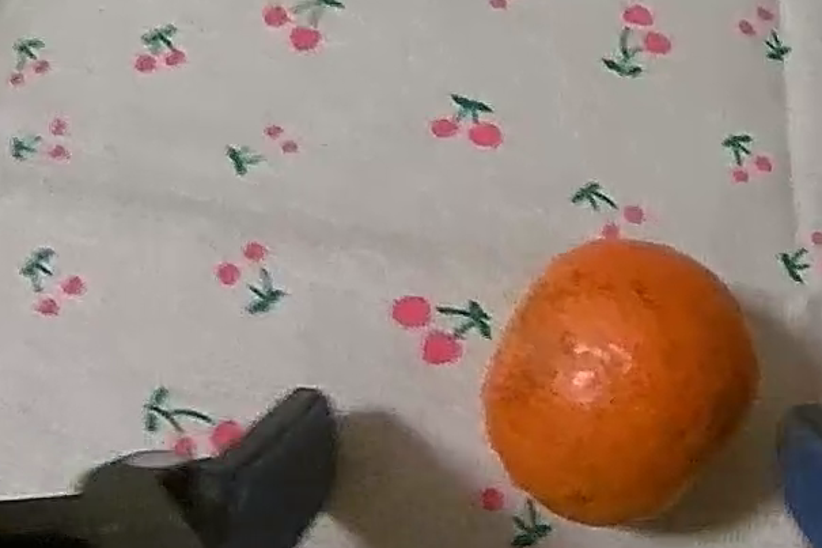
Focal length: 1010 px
Is the large orange @ (x=617, y=377) narrower than 2 cm or not?
Answer: No
To be horizontally centred in the wrist-camera photo, does the large orange @ (x=617, y=377) need to move right or left?
Answer: Left
